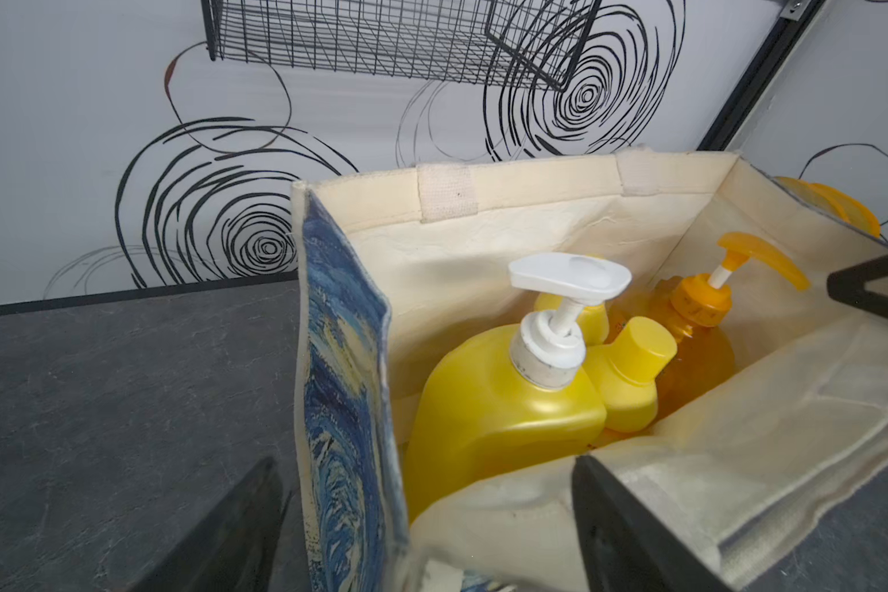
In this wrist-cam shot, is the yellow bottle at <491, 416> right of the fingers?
Yep
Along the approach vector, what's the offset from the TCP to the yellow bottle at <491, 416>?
Roughly 80 mm
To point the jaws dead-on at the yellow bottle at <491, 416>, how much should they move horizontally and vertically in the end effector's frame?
Right by 34 mm / down by 72 mm
